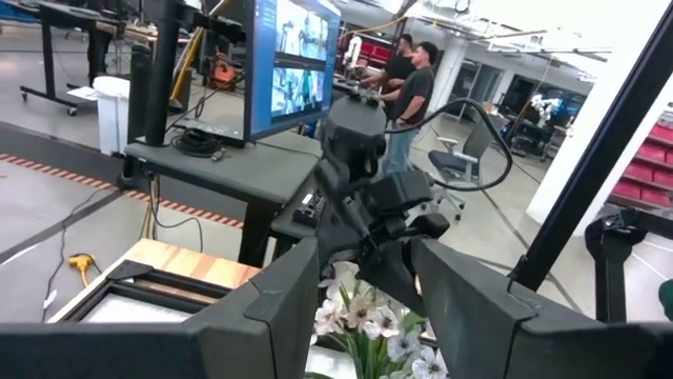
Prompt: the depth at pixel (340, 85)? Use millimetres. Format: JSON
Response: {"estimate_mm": 3675}

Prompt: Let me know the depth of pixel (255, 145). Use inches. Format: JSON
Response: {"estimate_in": 45.6}

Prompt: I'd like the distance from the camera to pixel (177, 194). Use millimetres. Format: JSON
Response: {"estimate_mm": 2605}

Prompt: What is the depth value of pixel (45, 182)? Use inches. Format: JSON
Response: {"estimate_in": 93.1}

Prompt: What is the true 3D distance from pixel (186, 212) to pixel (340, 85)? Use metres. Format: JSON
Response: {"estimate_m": 2.104}

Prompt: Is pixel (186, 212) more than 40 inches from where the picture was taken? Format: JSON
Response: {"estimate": true}

